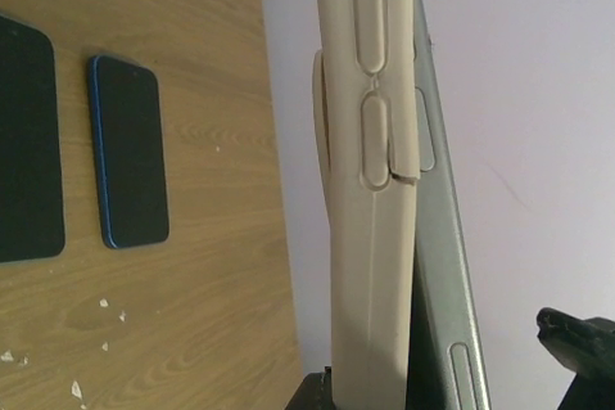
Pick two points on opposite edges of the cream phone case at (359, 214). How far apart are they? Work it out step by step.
Real size ~ 1.1 cm
Opposite edges: (329, 216), (414, 211)
Size in the image = sqrt((414 - 329)**2 + (216 - 211)**2) = 85 px
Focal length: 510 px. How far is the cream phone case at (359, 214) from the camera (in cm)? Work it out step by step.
Depth = focal length * real size / size in the image = 510 * 1.1 / 85 = 6.6 cm
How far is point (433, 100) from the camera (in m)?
0.082
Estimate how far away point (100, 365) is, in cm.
36.1
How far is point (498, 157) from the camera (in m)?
0.682
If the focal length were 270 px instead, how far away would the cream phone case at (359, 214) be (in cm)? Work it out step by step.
Depth = focal length * real size / size in the image = 270 * 1.1 / 85 = 3.5 cm
